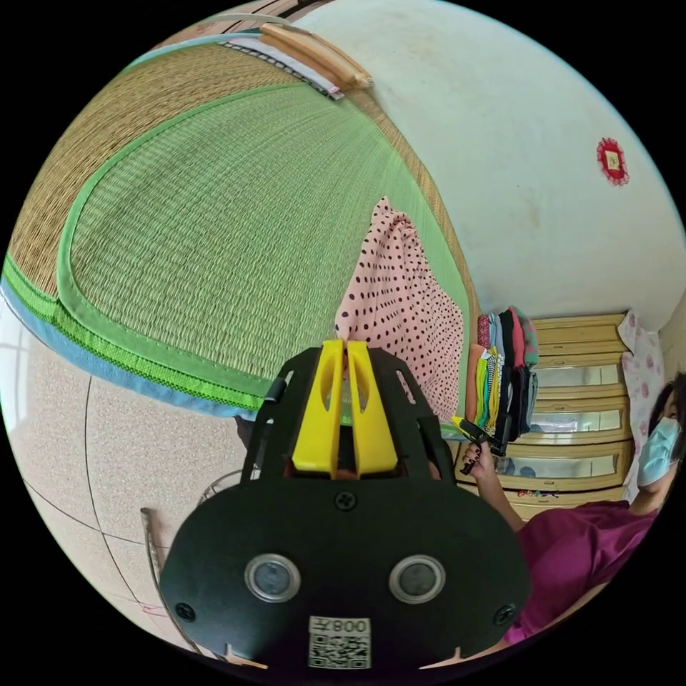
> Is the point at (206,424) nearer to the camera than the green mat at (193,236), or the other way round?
It's the green mat at (193,236).
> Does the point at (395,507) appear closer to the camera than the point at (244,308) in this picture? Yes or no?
yes
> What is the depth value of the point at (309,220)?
Maybe 0.204 m.
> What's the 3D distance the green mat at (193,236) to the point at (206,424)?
Around 0.666 m, point to point.
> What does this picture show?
A fisheye view from a gripper with yellow jaws shows a bed covered with woven mats, a polka-dot cloth lying on it, a stack of folded clothes, and a person in a face mask holding another gripper.
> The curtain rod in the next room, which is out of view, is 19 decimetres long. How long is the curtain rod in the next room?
19 decimetres
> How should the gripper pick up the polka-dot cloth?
Pinch a raised fold or edge of the fabric gently and lift it slowly.
